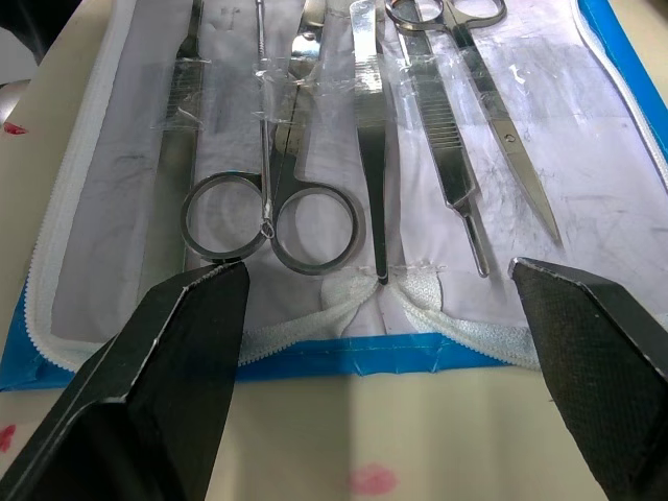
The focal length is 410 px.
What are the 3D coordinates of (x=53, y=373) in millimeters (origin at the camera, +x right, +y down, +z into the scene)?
(-62, 28, 89)

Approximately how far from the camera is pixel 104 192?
0.113 meters

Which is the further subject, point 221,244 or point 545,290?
point 221,244

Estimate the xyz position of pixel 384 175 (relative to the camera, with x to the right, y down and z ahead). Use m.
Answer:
(0.014, -0.019, 0.111)

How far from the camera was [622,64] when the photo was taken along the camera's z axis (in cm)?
13.1

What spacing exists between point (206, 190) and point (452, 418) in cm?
8.3

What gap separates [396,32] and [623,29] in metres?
0.080

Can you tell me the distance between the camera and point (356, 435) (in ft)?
0.277

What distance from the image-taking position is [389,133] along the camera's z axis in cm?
11.8

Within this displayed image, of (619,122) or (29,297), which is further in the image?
(619,122)

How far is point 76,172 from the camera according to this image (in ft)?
0.382

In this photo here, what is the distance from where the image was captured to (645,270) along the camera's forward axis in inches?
3.82

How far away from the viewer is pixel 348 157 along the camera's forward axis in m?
0.117

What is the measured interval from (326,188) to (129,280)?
0.055 meters

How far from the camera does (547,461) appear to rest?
81mm

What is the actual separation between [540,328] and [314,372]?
49mm

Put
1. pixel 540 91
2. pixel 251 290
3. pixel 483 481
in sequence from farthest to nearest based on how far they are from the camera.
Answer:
pixel 540 91
pixel 251 290
pixel 483 481

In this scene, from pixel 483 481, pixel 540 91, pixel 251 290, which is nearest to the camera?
pixel 483 481

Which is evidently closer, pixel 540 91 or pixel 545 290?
pixel 545 290

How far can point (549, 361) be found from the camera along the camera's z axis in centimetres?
8.3

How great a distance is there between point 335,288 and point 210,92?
80 millimetres

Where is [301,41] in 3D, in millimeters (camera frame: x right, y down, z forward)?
(-12, -72, 144)

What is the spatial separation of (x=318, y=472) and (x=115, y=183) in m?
0.092
